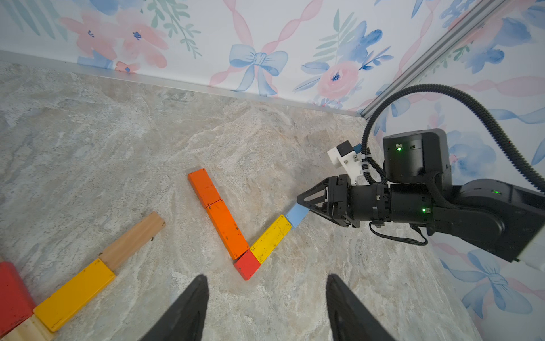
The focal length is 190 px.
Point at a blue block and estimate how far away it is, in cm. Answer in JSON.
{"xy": [298, 212], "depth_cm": 38.4}
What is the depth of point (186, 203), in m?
0.308
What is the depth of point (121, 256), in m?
0.234
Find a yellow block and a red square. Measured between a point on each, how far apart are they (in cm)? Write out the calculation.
Yellow block: at (57, 309), depth ~ 19.4 cm
Red square: at (247, 265), depth ~ 29.5 cm
Gap in the image plane ~ 18.2 cm
Depth gap = 29.5 - 19.4 = 10.1 cm
Distance = sqrt(gap in the image plane**2 + depth gap**2) = sqrt(18.2**2 + 10.1**2) = 20.8 cm
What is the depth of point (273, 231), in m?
0.339
